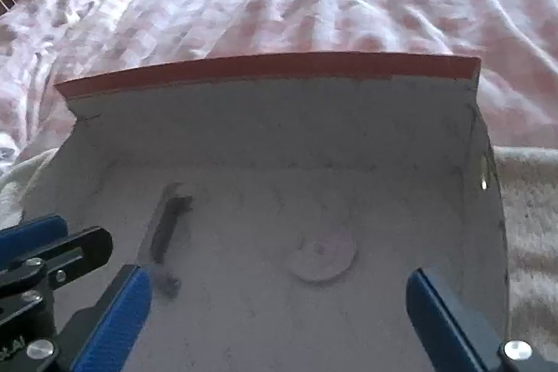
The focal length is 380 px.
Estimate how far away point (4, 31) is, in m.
0.52
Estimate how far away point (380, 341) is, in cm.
16.8
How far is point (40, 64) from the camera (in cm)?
52.6
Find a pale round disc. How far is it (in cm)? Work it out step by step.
Location: (324, 255)
Edges: (300, 280), (348, 232)
Apparent size = √((348 - 300)² + (280 - 232)²) = 68 px
Physical size ≈ 3.8 cm
Distance = focal length · physical size / apparent size = 380 · 3.8 / 68 = 21.2 cm
